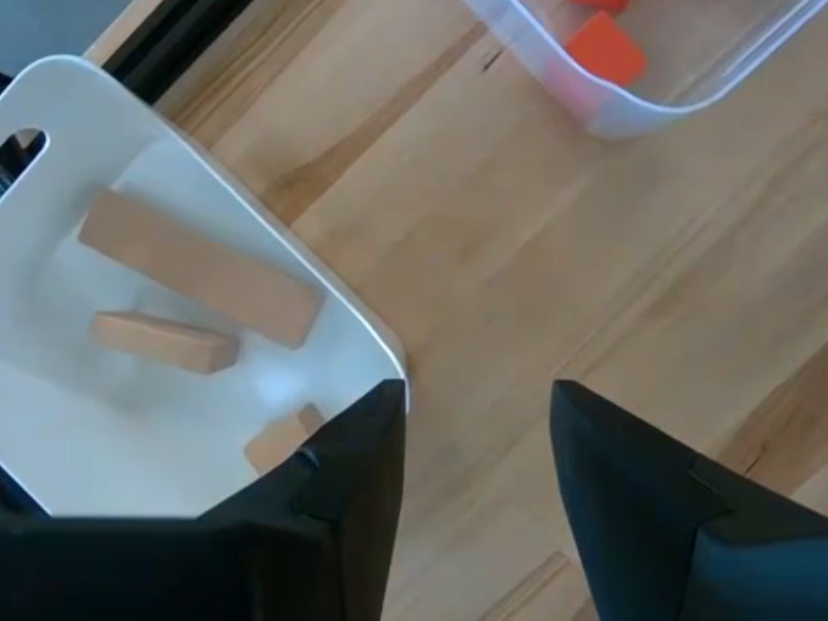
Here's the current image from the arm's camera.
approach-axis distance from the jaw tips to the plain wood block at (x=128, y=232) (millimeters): 184
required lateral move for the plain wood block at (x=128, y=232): left
